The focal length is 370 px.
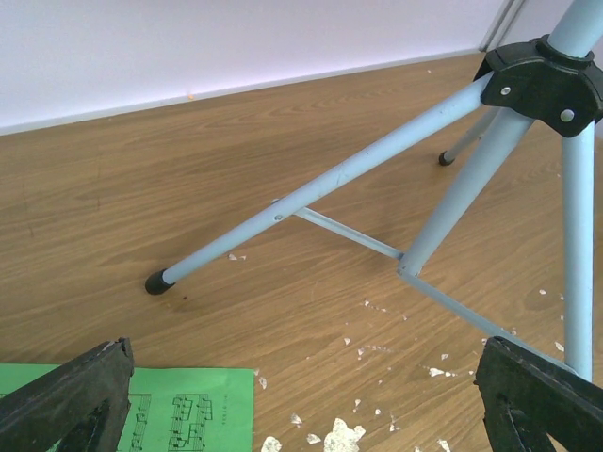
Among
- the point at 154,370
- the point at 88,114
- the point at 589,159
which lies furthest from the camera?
the point at 88,114

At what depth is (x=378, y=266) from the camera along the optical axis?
1.285 feet

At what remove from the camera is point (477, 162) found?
0.797 ft

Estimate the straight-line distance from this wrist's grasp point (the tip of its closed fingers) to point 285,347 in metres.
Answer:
0.242

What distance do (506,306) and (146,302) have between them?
1.180 feet

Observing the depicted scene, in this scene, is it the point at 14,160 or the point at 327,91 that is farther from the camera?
the point at 327,91

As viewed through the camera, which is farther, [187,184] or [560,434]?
[187,184]

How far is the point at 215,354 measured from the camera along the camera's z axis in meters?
0.314

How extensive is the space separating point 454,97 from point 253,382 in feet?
0.841

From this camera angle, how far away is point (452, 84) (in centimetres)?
64.1

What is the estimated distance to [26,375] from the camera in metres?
0.283

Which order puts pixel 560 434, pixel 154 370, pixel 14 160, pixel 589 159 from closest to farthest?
pixel 560 434
pixel 589 159
pixel 154 370
pixel 14 160

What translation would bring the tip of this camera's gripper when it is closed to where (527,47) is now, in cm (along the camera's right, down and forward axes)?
(11.1, -12.4, 8.5)

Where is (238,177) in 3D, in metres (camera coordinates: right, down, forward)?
(-0.072, -0.062, 0.438)

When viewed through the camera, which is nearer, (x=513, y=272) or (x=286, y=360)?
(x=286, y=360)

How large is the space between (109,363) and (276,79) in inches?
22.39

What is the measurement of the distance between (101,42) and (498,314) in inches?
21.13

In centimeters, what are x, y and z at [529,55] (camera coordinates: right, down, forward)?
(11.1, -8.4, 17.6)

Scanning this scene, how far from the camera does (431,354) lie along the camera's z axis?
342mm

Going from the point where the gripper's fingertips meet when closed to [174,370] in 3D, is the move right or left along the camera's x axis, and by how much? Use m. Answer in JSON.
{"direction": "left", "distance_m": 0.104}

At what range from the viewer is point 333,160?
479 mm

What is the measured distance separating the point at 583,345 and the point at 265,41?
50.7 centimetres

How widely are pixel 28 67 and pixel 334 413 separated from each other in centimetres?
48.7

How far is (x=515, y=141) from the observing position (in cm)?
22.3

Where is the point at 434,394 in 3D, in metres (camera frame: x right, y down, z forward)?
(0.118, 0.144, 0.321)

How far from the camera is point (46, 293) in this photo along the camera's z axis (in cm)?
32.4

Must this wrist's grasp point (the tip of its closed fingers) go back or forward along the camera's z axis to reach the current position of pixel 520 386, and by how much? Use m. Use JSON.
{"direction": "back", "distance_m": 0.020}
